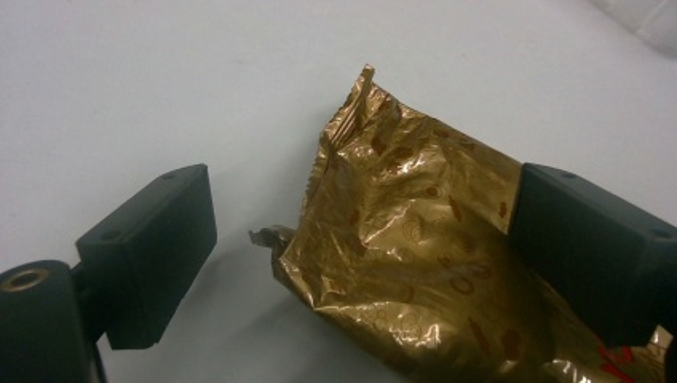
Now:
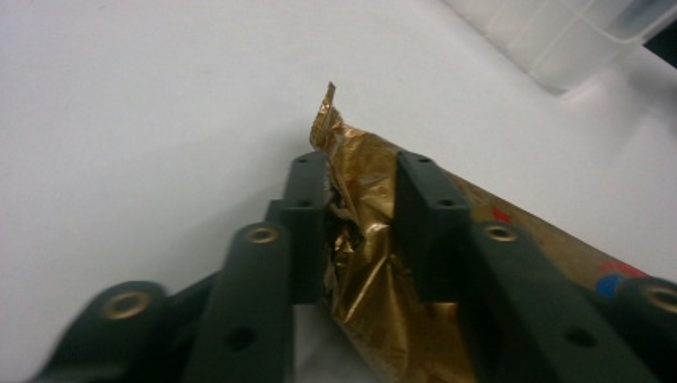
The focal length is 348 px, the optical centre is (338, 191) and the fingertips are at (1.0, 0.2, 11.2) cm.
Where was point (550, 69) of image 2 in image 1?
[665, 26]
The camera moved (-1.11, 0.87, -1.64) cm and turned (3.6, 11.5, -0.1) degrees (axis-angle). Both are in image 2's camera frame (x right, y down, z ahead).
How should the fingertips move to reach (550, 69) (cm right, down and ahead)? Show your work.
Same point in image 1: (665, 26)
Lens distortion: small
Corrected for the turn = (665, 26) rotated by (-3.6, -11.5, 0.1) degrees = (548, 73)
Disparity in y = 73 - 69 = 4 px, too small to triangulate
Depth by eye ≈ 27.0 cm
Right of the camera ≈ 16.6 cm
Down from the camera ≈ -9.6 cm
Offset = (right, down, depth) - fingertips = (16.6, -9.6, 27.0) - (1.0, 0.2, 11.2) = (15.6, -9.8, 15.8) cm
Would closing now pinch that exact spot? no
